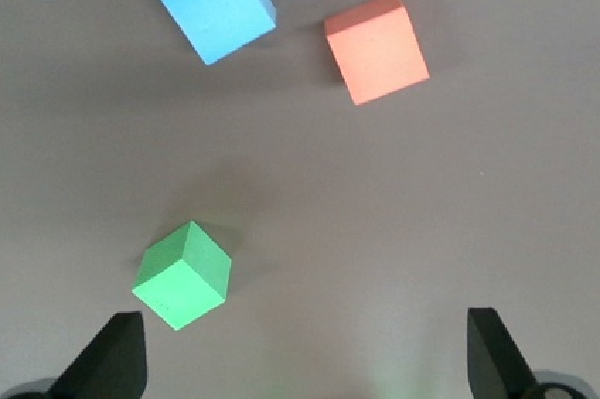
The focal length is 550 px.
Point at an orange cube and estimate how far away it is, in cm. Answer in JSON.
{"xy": [372, 40], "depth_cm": 41.1}
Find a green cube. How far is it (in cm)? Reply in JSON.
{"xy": [184, 273], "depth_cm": 48.5}
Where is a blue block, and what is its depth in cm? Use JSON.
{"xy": [218, 3], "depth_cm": 39.0}
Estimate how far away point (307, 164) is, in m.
0.516
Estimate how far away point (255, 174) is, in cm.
51.6
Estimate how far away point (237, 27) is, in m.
0.398
